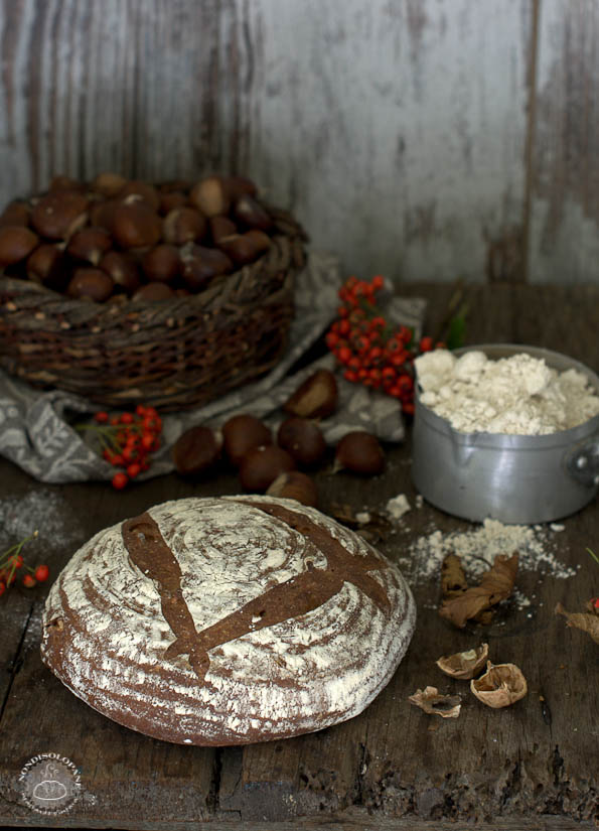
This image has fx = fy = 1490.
Looking at this photo, is the flour-dusted bread farther from the camera than the chestnut near (59,215)? Reply YES or NO.
NO
distance from camera to point (547,516), in cm? Round it.
It's roughly 89 cm from the lens.
Depth reading at the shiny brown chestnut shell near (264,467), in cm? Round it.
Roughly 91 cm from the viewpoint.
How far is it from the flour-dusted bread near (229,622) over to the chestnut near (59,215), in cm? Round it.
My estimate is 35 cm.
How far back from the lens is point (267,122), in cm? Round it.
Around 117 cm.
Estimate the distance from the camera to point (302,607). (in cm) Round it.
That's 77 cm.
